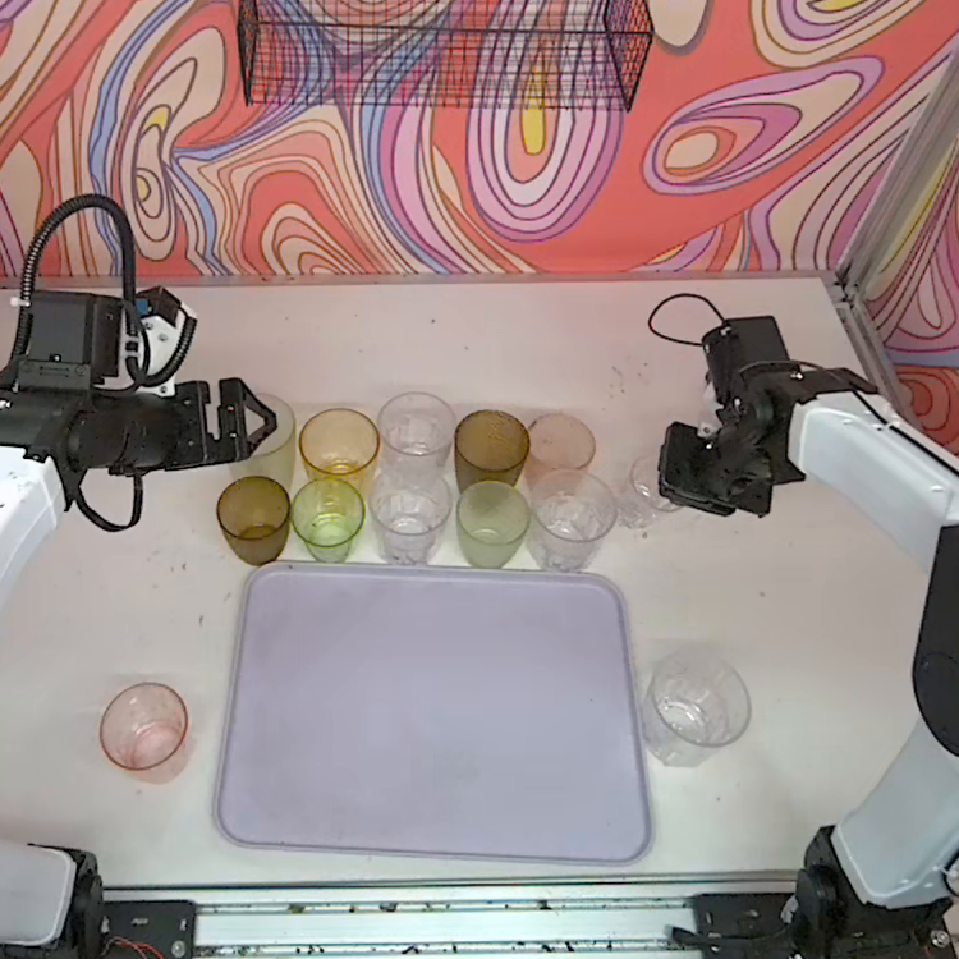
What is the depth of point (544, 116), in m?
1.097
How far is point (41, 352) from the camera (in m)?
0.636
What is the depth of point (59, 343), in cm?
63.6
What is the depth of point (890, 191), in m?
1.165
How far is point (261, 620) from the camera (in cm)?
93.2
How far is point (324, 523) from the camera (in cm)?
99.1
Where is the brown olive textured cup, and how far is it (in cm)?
(490, 443), 99.7 cm
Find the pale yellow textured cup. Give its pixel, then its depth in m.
(279, 458), 0.943 m
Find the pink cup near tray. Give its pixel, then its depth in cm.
(145, 726), 86.3 cm
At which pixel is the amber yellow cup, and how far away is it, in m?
(334, 444), 0.988 m
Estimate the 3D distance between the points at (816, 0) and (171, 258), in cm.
80.9
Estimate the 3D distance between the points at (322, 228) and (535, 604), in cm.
54.9
